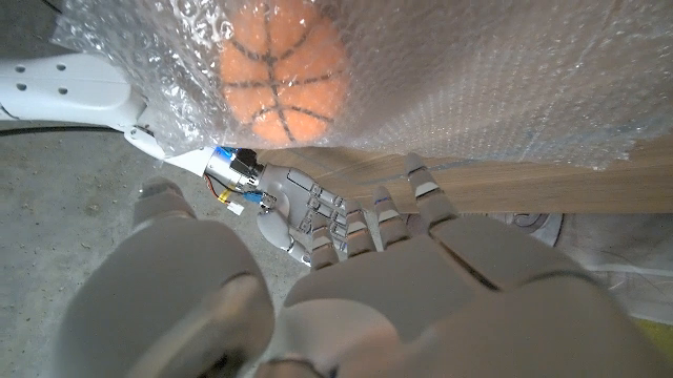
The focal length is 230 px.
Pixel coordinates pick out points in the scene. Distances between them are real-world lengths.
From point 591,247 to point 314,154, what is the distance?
560mm

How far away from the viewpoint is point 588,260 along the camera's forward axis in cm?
42.5

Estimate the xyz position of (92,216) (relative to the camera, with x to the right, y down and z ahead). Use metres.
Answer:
(-0.587, 0.049, 0.574)

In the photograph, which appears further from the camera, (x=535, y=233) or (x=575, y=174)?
(x=535, y=233)

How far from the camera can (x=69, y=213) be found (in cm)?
55.6

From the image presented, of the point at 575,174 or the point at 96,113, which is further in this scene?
the point at 575,174

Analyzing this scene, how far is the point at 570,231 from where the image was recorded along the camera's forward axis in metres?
0.459

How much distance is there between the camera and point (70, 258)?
55.2 cm

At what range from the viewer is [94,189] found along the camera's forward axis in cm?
57.9

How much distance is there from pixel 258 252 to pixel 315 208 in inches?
17.04

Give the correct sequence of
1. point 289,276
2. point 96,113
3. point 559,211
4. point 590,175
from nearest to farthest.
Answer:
point 96,113 < point 590,175 < point 559,211 < point 289,276

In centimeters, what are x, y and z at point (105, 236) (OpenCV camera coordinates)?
(-56.4, 9.5, 58.4)

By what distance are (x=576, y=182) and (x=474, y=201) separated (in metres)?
0.190

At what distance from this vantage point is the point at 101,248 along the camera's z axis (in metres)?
0.579

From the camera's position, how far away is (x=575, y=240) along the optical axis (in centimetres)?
44.9

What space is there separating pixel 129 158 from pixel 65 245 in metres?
0.229

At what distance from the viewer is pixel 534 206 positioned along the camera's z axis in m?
0.471

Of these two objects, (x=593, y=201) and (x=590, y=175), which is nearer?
(x=590, y=175)

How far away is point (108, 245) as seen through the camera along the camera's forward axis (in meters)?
0.586

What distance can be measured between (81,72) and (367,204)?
2.412 feet

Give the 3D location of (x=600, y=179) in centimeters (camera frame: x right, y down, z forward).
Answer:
(37.8, -2.1, 32.8)

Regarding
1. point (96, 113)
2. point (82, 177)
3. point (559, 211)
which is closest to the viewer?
point (96, 113)

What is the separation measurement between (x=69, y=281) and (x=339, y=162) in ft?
2.239
